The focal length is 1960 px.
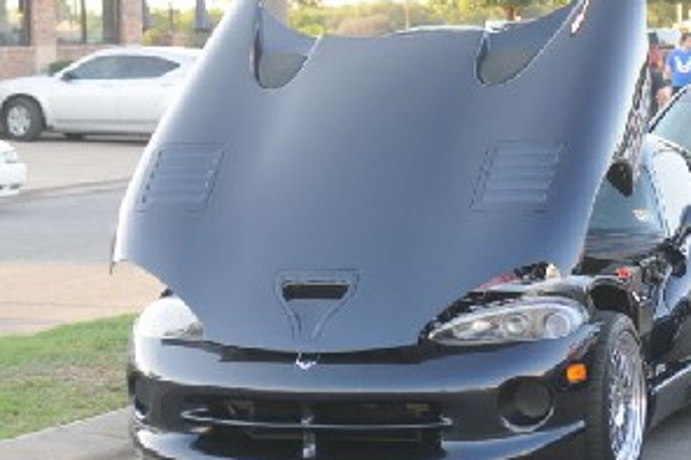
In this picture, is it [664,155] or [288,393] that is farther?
[664,155]

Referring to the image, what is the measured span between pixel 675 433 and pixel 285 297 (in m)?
2.30

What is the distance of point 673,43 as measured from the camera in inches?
858

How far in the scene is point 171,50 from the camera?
32.6 m

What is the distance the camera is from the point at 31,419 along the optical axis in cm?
859

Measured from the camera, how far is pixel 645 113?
27.0ft

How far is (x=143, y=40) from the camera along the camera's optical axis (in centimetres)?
5056

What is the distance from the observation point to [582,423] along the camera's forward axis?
720cm

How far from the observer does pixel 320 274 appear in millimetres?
7372

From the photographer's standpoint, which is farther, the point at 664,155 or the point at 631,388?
the point at 664,155

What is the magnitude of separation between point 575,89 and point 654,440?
1701mm

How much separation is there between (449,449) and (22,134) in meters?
27.4

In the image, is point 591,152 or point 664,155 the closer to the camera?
point 591,152

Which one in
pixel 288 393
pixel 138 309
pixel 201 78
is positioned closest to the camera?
pixel 288 393

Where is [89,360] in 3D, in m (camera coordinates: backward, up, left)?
(-9.95, -0.66, 1.28)

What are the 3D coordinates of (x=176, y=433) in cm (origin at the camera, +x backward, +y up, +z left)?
(-737, -76, 63)

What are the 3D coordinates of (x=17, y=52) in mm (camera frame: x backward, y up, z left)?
(-42960, 3847, 7101)

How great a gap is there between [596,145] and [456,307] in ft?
3.30

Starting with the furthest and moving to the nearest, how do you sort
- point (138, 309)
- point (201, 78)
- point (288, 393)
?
point (138, 309) → point (201, 78) → point (288, 393)

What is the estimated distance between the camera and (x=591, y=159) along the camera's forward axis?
771cm

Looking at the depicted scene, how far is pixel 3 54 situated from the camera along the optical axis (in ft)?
139

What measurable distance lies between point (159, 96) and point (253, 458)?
81.0 ft

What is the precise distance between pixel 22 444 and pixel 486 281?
2168 mm
